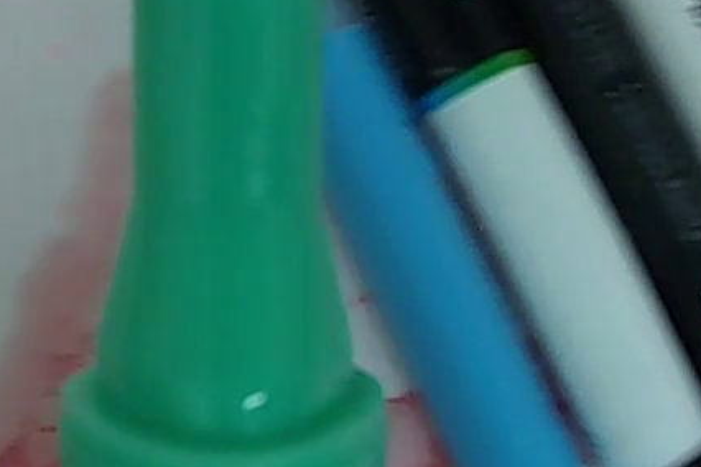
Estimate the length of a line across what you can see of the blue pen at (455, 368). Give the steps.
Physical size: about 1.5 cm
Edge pixels: (419, 386), (523, 337)
Apparent size = sqrt((523 - 419)^2 + (386 - 337)^2) = 115 px
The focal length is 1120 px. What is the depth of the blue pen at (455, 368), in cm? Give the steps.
Depth = focal length * physical size / apparent size = 1120 * 1.5 / 115 = 14.6 cm
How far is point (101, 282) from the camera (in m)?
0.149
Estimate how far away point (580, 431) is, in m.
0.145
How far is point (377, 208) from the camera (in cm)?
13.7
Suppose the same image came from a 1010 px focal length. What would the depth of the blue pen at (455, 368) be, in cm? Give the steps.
Depth = focal length * physical size / apparent size = 1010 * 1.5 / 115 = 13.2 cm
